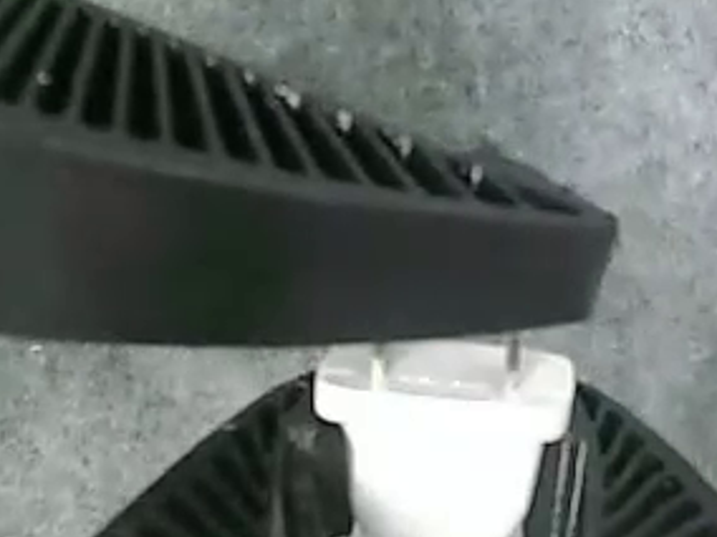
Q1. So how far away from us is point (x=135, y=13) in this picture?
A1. Approximately 29.6 cm.

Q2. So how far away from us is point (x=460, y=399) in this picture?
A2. Approximately 11.9 cm.

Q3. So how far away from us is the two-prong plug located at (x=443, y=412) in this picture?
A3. Approximately 12.0 cm.

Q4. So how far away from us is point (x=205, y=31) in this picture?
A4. Approximately 29.7 cm.

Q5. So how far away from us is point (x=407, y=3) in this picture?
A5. Approximately 30.3 cm.

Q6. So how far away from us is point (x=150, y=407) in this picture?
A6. Approximately 29.7 cm.

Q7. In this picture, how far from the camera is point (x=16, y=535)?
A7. Approximately 29.4 cm.

